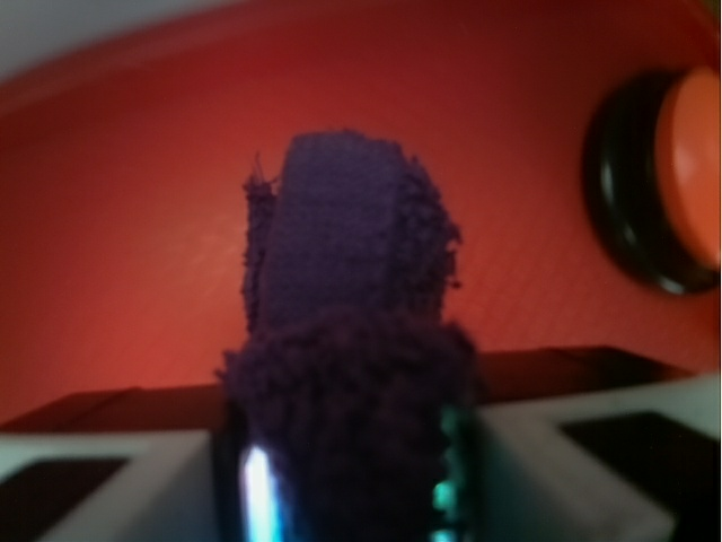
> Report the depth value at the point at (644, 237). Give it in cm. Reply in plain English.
The z-distance from the camera to the point at (644, 237) is 11.8 centimetres.
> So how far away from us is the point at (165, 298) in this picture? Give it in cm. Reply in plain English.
The distance from the camera to the point at (165, 298) is 11.7 centimetres.
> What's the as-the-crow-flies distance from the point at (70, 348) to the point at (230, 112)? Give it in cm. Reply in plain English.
The point at (70, 348) and the point at (230, 112) sit about 9.2 centimetres from each other.
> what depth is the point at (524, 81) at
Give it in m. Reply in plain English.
The camera sees the point at (524, 81) at a depth of 0.131 metres.
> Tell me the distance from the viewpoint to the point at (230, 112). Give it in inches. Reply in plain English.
The estimated depth of the point at (230, 112) from the camera is 4.6 inches.
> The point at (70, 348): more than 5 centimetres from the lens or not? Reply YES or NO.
YES.
